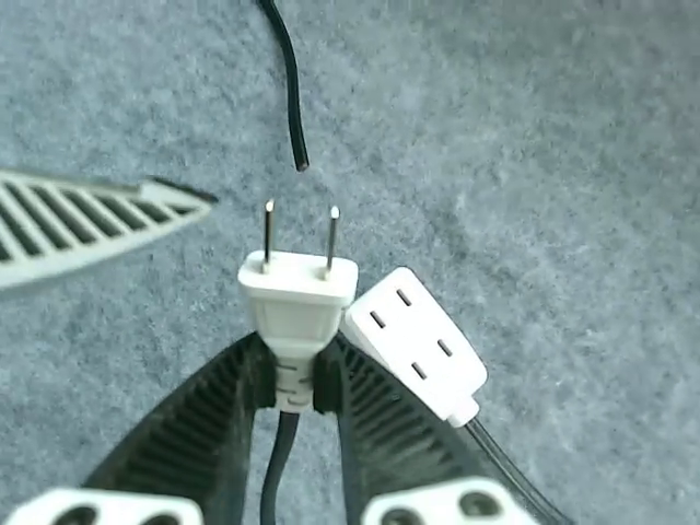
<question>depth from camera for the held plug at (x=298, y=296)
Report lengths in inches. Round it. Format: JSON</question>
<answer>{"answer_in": 3}</answer>
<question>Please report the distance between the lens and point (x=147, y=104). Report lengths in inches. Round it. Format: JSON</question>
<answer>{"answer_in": 9}</answer>
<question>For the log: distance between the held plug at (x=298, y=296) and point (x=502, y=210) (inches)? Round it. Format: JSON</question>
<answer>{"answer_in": 6}</answer>
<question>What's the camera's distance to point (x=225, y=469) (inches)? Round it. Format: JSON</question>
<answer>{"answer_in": 3}</answer>
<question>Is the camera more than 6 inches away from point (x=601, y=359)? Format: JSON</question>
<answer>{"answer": true}</answer>
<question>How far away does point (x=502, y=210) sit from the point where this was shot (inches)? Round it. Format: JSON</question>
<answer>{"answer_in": 9}</answer>
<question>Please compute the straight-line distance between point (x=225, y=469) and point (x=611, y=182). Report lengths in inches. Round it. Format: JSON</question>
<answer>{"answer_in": 9}</answer>
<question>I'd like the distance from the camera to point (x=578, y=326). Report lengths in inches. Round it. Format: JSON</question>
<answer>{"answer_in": 8}</answer>
